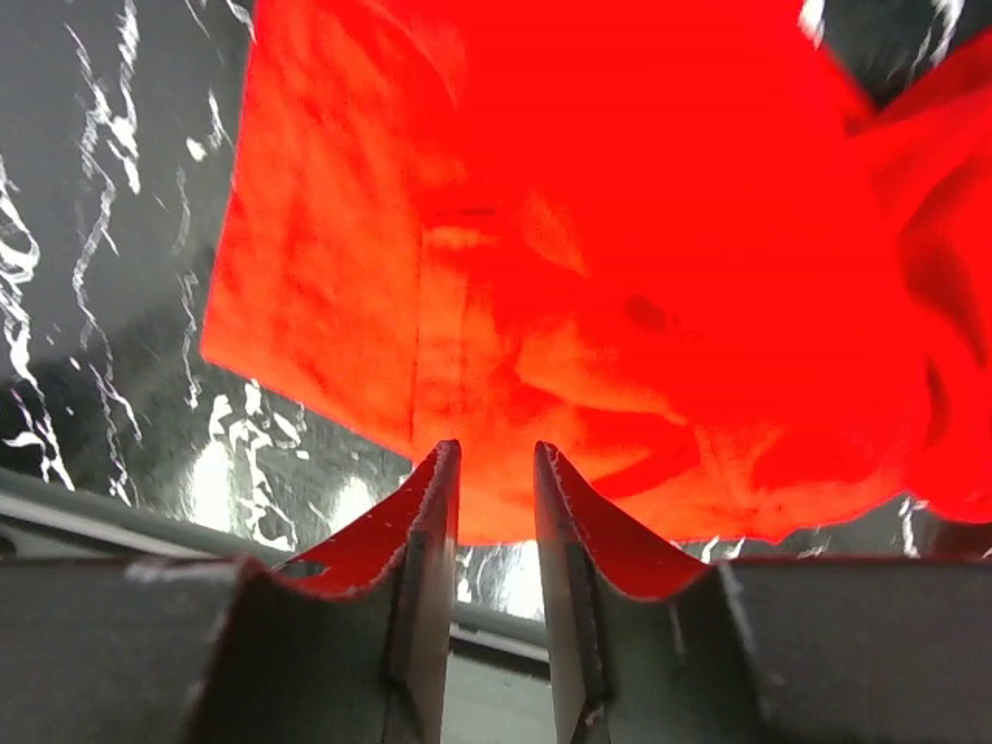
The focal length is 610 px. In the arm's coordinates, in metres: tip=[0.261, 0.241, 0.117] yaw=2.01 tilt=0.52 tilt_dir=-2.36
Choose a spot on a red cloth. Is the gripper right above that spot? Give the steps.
Red cloth: pixel (625, 233)
Going straight down, the gripper lands at: (538, 350)
Offset right in the picture ≈ 0.028 m
Offset up in the picture ≈ 0.044 m
Picture right, in the arm's axes = (cos(yaw), sin(yaw)) = (cos(2.01), sin(2.01)) = (-0.425, 0.905)
Picture up, in the arm's axes = (-sin(yaw), cos(yaw)) = (-0.905, -0.425)
Move = offset right * picture right + offset up * picture up = 0.028 * (-0.425, 0.905) + 0.044 * (-0.905, -0.425) = (-0.052, 0.007) m
Target = tip + move = (0.261, 0.241) + (-0.052, 0.007) = (0.209, 0.248) m
Distance to move = sqrt((-0.052)^2 + 0.007^2) = 0.052 m
Lined up (within 0.02 m)? 0.052 >= 0.02, so no
